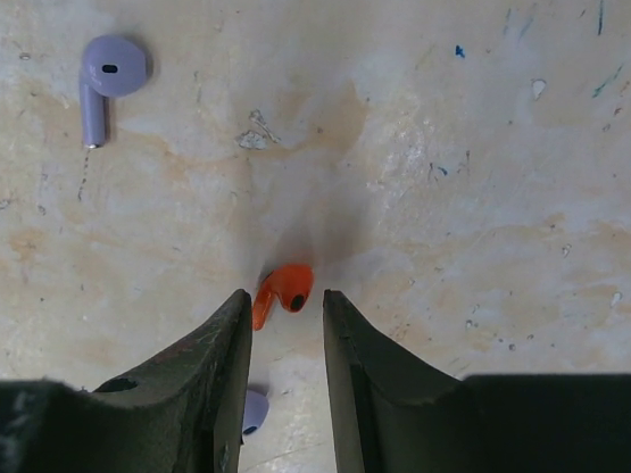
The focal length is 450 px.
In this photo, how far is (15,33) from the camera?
0.12 metres

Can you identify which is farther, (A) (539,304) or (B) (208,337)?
(A) (539,304)

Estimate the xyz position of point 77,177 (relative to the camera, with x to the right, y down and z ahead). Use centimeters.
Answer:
(-7.5, -1.8, 13.7)

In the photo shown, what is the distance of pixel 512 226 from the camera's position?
0.15m

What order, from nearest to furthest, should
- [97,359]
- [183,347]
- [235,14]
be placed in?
1. [183,347]
2. [235,14]
3. [97,359]

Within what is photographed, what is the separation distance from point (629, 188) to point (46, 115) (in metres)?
0.18

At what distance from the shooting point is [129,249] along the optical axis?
14.8cm

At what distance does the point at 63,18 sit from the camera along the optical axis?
11.8 centimetres

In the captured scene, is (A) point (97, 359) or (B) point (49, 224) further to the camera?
(A) point (97, 359)

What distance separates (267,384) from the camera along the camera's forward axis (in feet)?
0.57

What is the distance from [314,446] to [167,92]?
153mm

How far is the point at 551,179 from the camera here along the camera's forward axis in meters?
0.14

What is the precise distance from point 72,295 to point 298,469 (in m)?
0.12

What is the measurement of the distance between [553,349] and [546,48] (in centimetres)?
10.9

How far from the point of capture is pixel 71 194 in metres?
0.14

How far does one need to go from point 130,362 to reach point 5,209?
71mm

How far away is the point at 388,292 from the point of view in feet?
0.52

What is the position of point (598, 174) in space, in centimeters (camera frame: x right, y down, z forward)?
(8.9, -1.9, 14.1)

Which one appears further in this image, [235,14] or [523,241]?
[523,241]

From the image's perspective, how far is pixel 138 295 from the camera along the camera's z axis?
156mm

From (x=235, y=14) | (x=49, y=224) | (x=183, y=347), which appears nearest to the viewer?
(x=183, y=347)

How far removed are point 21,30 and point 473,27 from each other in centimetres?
12.4

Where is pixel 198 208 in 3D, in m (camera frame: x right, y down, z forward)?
(-0.038, -0.009, 0.143)
